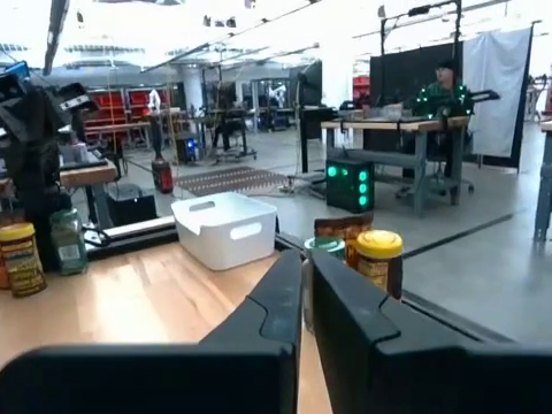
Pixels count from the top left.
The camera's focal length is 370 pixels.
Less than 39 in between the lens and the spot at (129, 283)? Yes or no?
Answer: Yes
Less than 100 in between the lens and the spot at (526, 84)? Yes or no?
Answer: No
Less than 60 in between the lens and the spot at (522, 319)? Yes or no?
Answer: No
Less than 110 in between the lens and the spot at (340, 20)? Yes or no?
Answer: No
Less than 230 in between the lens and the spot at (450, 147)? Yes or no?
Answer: Yes
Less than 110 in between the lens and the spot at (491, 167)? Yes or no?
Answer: No
